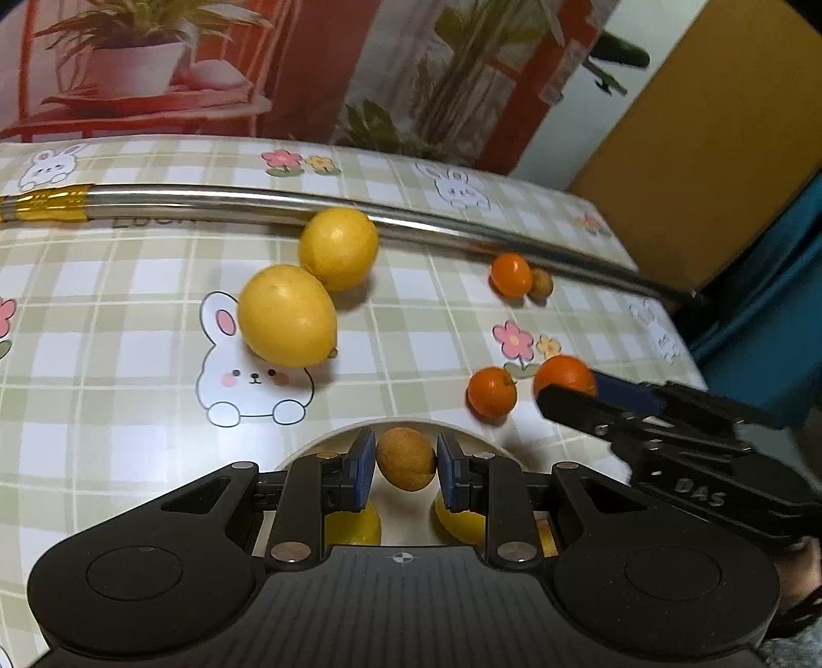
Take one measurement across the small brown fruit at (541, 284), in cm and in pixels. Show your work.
True span ≈ 3.0 cm
Opposite edges: (539, 300), (544, 269)
Span in pixels = √((544 - 539)² + (300 - 269)²) = 31 px
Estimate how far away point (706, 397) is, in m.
0.18
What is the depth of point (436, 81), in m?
0.52
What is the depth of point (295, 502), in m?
0.08
